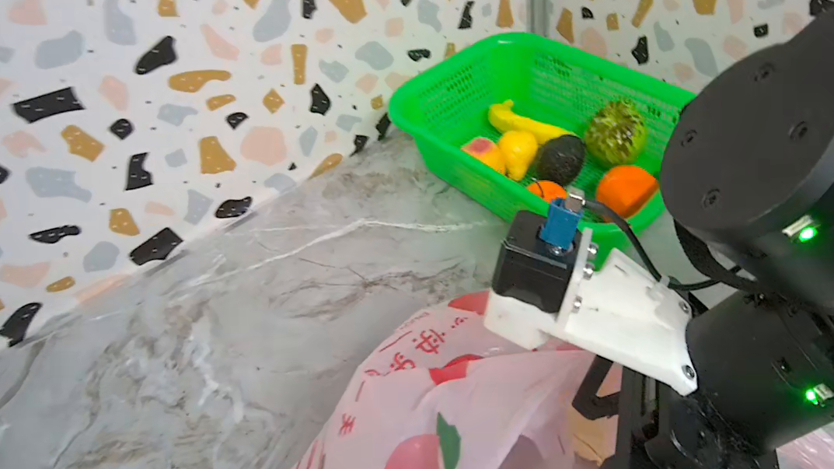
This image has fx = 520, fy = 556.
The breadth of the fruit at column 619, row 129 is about 7.0 centimeters.
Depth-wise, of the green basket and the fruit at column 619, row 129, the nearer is the fruit.
